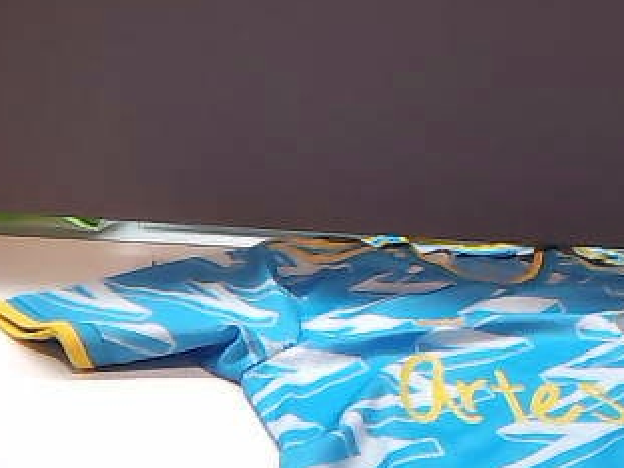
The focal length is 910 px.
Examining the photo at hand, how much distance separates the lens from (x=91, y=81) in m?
0.740

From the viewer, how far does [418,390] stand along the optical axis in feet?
1.879

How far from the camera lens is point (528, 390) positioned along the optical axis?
588 millimetres

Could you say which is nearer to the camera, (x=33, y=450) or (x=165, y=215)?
(x=33, y=450)

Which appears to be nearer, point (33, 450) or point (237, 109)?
point (33, 450)

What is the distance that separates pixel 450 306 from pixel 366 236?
0.413 ft

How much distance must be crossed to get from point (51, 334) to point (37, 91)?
233mm

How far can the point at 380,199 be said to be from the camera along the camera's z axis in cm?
79.9

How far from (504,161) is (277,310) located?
25.9 cm

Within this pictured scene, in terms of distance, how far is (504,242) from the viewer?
82.5 cm

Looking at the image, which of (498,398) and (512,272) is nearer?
(498,398)

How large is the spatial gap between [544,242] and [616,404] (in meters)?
0.268

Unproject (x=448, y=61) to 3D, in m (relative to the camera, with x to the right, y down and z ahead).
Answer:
(0.114, -0.144, 0.755)

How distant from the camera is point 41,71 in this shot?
73.4cm

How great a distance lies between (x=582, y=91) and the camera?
0.775m

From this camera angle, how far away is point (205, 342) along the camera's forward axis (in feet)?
2.030

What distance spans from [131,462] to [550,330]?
13.54 inches

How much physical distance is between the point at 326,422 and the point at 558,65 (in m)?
0.399

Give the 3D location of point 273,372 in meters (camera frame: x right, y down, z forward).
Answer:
(-0.024, 0.089, 0.585)

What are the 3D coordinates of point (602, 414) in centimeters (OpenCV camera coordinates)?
(18.1, 11.3, 56.4)

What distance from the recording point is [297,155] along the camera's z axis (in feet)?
2.549
